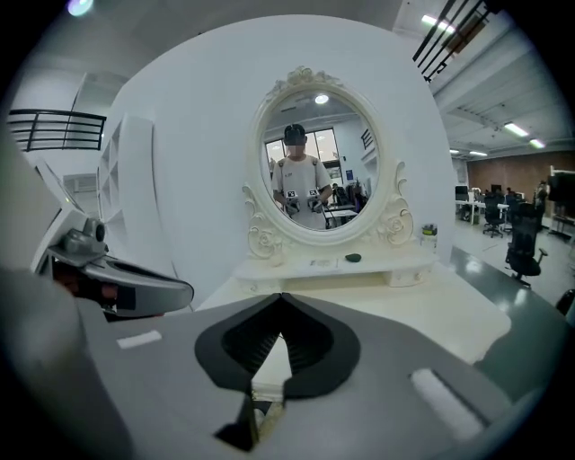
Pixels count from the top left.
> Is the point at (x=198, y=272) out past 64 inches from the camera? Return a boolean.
false
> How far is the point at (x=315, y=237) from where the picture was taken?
19.5 inches
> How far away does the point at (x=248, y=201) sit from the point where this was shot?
20.8 inches
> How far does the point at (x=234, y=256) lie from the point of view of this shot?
25.9 inches
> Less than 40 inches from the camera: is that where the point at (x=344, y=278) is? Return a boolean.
true
